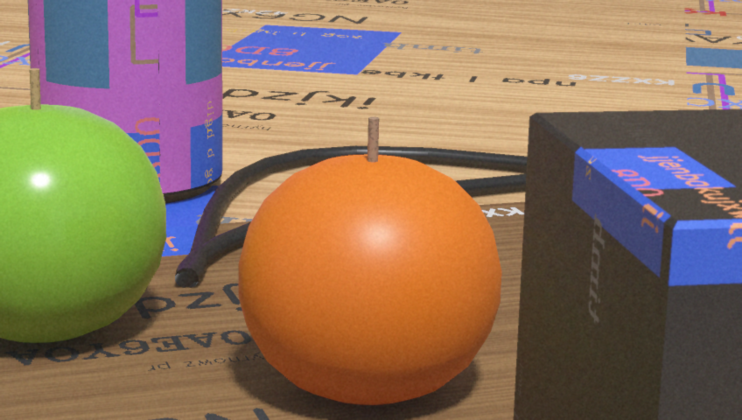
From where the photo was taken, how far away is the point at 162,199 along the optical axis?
0.40 metres

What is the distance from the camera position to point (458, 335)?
347mm

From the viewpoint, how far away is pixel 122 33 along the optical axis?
1.655 feet

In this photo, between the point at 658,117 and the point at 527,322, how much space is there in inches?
1.50

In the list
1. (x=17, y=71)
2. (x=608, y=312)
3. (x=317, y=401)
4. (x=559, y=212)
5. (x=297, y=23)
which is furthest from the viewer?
(x=297, y=23)

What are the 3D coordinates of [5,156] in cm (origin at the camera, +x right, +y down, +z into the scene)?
(-8.8, -1.3, 37.3)

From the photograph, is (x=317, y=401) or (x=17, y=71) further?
(x=17, y=71)

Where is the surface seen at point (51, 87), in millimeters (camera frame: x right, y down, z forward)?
(-107, -41, 517)

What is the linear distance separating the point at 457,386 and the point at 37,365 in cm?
10.4

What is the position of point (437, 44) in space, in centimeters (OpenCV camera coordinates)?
(3.6, -9.0, 84.4)

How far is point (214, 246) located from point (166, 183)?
0.211ft

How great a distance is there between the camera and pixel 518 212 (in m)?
0.53

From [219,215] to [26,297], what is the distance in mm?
134

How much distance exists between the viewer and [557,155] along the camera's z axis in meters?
0.23

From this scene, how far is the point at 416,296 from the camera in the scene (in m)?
0.34

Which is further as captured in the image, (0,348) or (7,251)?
(0,348)

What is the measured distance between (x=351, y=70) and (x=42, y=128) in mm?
396

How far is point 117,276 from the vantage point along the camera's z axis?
38.2 centimetres

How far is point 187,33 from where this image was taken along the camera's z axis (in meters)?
0.52

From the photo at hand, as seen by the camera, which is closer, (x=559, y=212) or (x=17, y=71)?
(x=559, y=212)

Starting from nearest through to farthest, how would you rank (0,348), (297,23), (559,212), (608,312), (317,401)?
(608,312)
(559,212)
(317,401)
(0,348)
(297,23)

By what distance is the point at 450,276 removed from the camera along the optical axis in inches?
13.46

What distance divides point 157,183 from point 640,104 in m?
0.36
